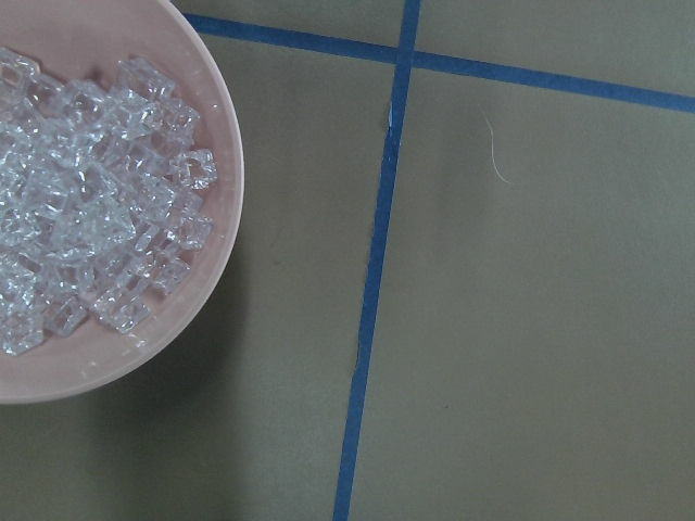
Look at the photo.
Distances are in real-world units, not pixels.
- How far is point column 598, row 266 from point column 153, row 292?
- 11.1 inches
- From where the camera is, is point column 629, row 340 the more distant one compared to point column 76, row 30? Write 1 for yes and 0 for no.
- 1
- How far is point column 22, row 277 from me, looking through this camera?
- 10.1 inches
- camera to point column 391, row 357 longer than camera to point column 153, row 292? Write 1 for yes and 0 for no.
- 1
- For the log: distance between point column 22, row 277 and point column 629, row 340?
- 14.6 inches
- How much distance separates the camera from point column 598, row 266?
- 13.2 inches
